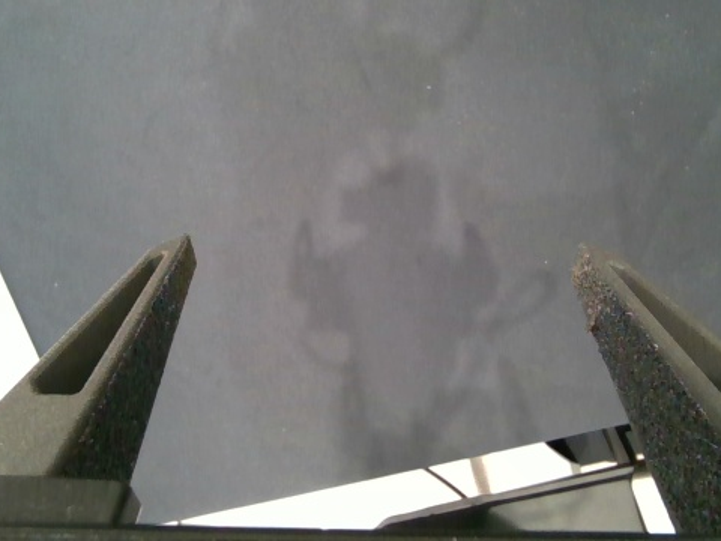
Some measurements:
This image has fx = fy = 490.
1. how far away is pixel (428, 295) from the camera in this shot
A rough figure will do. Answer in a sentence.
Pixel (428, 295) has a depth from the camera of 13 in.
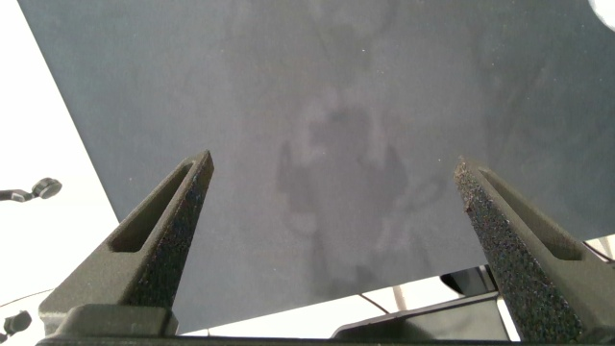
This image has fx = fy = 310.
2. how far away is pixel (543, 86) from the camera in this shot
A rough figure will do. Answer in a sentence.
Pixel (543, 86) has a depth from the camera of 12 in.
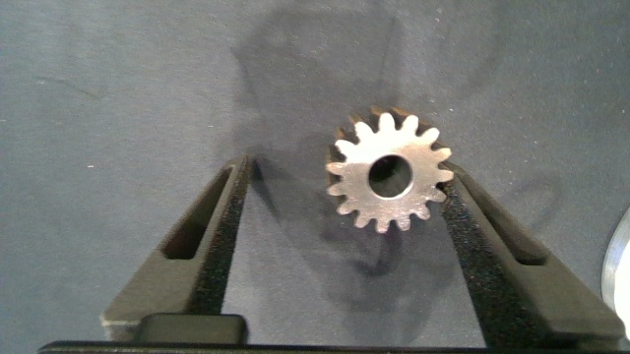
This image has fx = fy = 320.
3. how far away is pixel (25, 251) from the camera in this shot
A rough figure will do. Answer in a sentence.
Pixel (25, 251) has a depth from the camera of 6 in.
